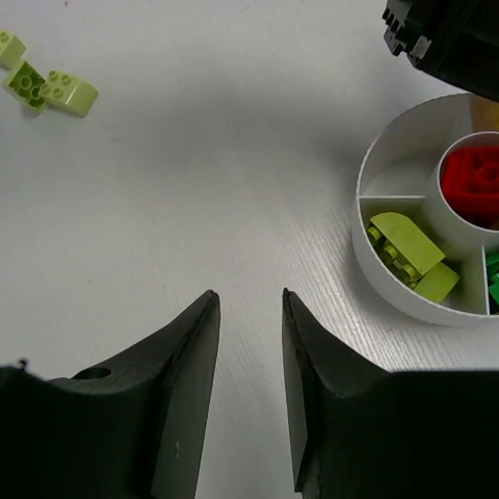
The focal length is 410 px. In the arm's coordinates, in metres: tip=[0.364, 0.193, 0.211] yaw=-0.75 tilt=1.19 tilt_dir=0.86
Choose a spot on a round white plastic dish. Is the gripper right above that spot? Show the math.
Round white plastic dish: at (399, 158)
Spot straight below the gripper: (284, 346)
Offset right in the picture: about 0.097 m
Offset up in the picture: about 0.147 m
Picture right, in the arm's axes = (cos(yaw), sin(yaw)) = (cos(-0.75), sin(-0.75)) = (0.732, -0.682)
Picture up, in the arm's axes = (-sin(yaw), cos(yaw)) = (0.682, 0.732)
Move = offset right * picture right + offset up * picture up = 0.097 * (0.732, -0.682) + 0.147 * (0.682, 0.732) = (0.171, 0.041) m
Target = tip + move = (0.364, 0.193) + (0.171, 0.041) = (0.535, 0.234) m
Distance to move = sqrt(0.171^2 + 0.041^2) = 0.176 m
Lined up (within 0.02 m)? 0.176 >= 0.02, so no
